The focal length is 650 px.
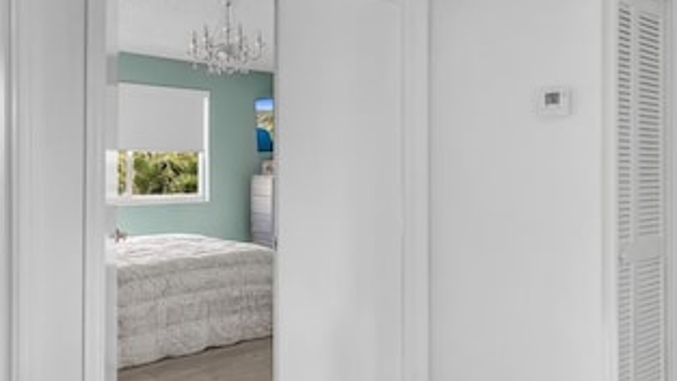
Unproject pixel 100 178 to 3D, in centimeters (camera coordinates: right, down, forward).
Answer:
(-75, -4, 198)

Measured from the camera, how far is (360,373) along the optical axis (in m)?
3.04

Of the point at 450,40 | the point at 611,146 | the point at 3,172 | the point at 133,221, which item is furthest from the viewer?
the point at 133,221

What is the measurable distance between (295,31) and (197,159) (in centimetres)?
474

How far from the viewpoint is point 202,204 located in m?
7.16

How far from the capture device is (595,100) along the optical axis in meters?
2.63

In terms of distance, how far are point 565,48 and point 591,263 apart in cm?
85

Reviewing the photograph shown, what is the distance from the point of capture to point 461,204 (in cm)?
313

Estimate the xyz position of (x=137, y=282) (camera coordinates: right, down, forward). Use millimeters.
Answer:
(-1288, 586, 4051)

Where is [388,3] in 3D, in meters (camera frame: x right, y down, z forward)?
(0.23, -0.89, 3.10)

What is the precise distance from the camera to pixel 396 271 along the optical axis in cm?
319

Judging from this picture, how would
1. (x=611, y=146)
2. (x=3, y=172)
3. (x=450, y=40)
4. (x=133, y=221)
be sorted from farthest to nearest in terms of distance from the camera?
(x=133, y=221) > (x=450, y=40) > (x=611, y=146) > (x=3, y=172)

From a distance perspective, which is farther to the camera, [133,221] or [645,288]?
[133,221]

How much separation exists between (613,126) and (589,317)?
744mm

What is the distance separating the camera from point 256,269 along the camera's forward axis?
471 cm

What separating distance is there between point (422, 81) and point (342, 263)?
973 millimetres

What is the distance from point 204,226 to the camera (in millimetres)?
7196

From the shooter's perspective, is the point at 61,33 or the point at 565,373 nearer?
the point at 61,33

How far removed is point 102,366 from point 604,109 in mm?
2060

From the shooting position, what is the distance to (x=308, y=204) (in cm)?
279

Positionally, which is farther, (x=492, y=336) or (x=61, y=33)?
(x=492, y=336)

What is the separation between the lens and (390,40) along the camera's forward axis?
3119 millimetres

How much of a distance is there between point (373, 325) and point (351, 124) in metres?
0.94
